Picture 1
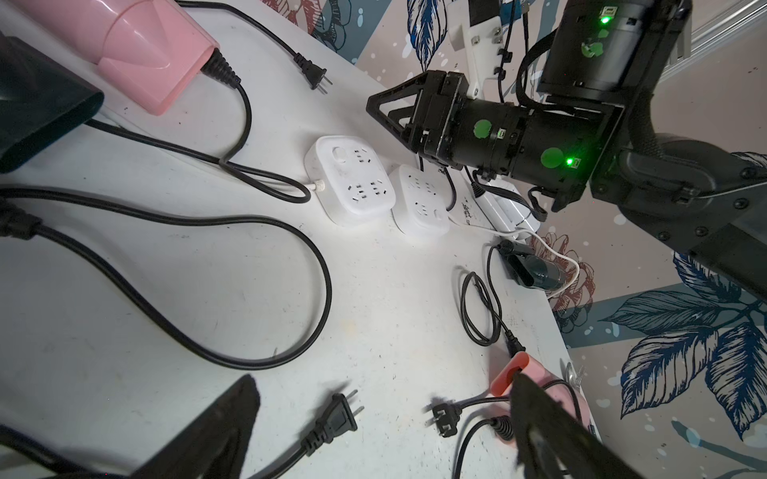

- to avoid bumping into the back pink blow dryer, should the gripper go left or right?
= right
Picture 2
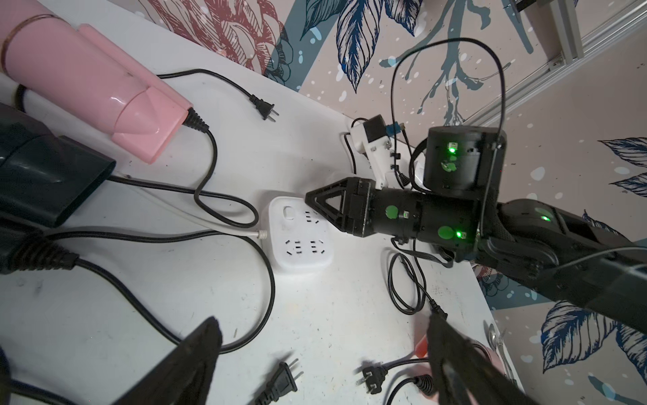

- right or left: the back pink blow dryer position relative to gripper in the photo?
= left
